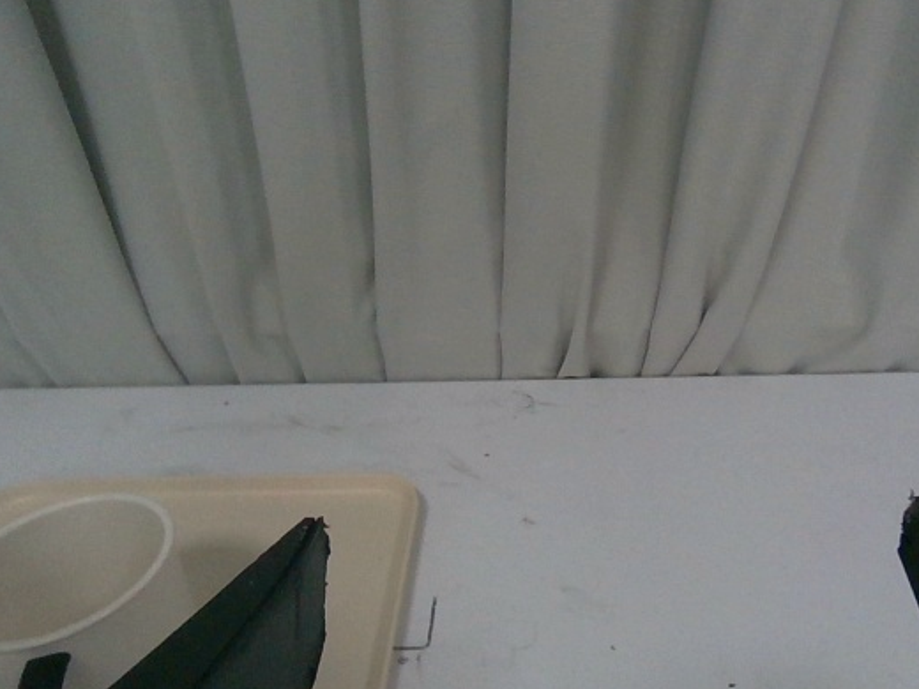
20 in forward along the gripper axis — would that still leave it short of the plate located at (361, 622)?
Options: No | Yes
No

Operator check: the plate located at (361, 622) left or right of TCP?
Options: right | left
left

